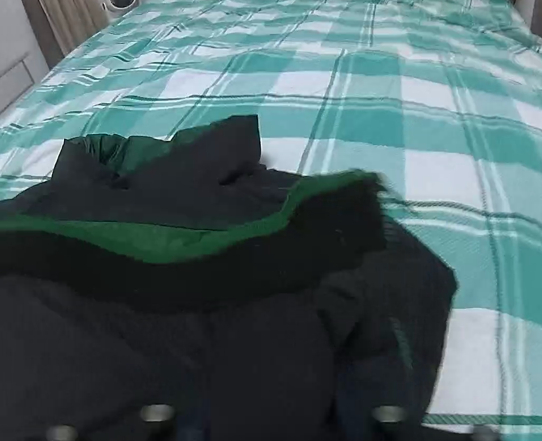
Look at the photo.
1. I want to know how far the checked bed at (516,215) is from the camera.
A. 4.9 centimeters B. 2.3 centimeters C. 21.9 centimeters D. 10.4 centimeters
C. 21.9 centimeters
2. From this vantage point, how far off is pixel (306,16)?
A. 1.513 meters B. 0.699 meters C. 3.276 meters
B. 0.699 meters
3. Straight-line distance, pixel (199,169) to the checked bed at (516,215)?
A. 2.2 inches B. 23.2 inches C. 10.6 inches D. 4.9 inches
C. 10.6 inches
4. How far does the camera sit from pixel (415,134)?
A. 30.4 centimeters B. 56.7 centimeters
A. 30.4 centimeters
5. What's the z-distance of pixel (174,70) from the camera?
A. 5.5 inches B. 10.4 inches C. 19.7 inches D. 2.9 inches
C. 19.7 inches
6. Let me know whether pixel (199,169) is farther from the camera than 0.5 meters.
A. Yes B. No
B. No
